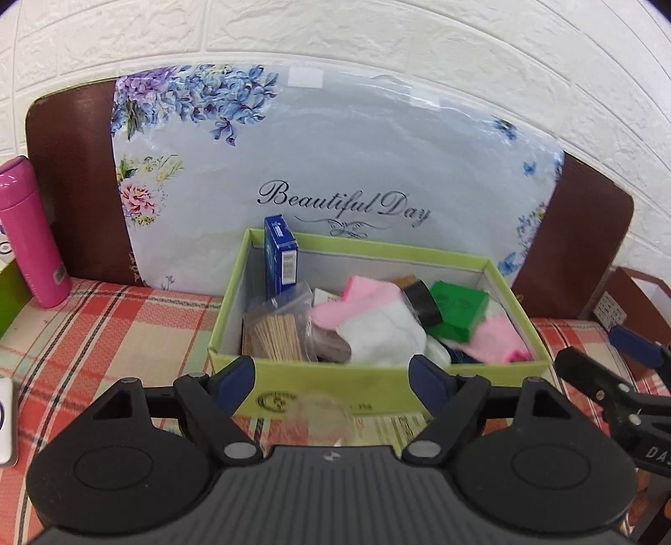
How many inches is the green packet from the camera along each axis? The axes are x right, y down, z forward; give signed x, y, z.
(4.6, 1.0, 10.6)
how far is the black tape roll from the camera along each axis (x right, y down, z forward)? give three numbers in inches.
(3.1, 0.6, 10.0)
